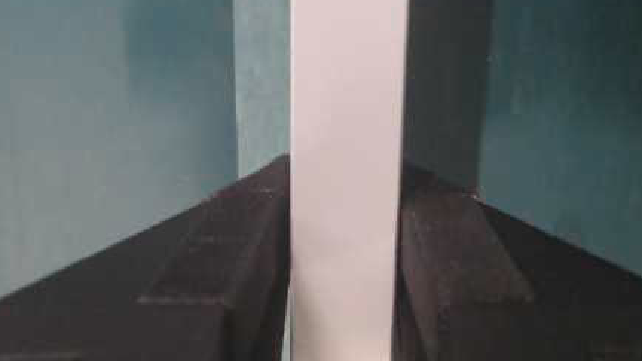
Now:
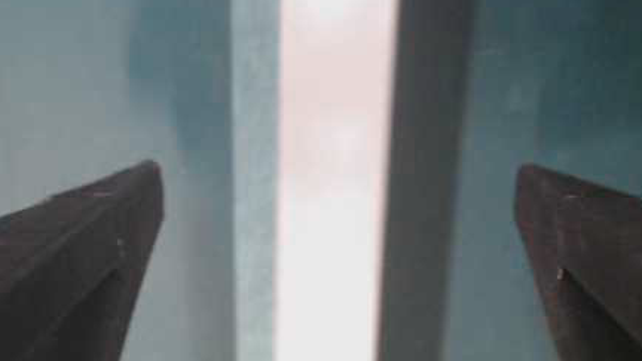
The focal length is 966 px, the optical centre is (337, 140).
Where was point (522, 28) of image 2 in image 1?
[533, 30]
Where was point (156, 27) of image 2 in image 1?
[158, 23]
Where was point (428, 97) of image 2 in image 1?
[435, 97]
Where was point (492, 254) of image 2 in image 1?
hidden
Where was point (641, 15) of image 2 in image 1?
out of view
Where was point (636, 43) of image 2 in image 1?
out of view
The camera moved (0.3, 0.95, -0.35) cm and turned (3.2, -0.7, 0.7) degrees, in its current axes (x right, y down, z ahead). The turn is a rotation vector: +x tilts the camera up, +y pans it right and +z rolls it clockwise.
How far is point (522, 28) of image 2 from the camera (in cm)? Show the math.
Match in image 1: (533, 30)
Lens distortion: small
With the camera's turn undone = (533, 30) rotated by (-3.2, 0.7, -0.7) degrees = (543, 82)
Shift in y = 82 − 28 = 54 px
Pixels from centre = 82 − 140 = -58 px
Depth = (focal length × move down − pixels from centre × move ahead) ÷ shift = (966 × 0.95 − (-58) × (-0.35)) ÷ 54 = (917.7 − 20.3) ÷ 54 = 897.4 ÷ 54 = 16.6 cm
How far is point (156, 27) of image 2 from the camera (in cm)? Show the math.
Match in image 1: (158, 23)
Lens distortion: small
With the camera's turn undone = (158, 23) rotated by (-3.2, 0.7, -0.7) degrees = (170, 80)
Shift in y = 80 − 27 = 53 px
Pixels from centre = 80 − 140 = -60 px
Depth = (focal length × move down − pixels from centre × move ahead) ÷ shift = (966 × 0.95 − (-60) × (-0.35)) ÷ 53 = (917.7 − 21) ÷ 53 = 896.7 ÷ 53 = 16.9 cm
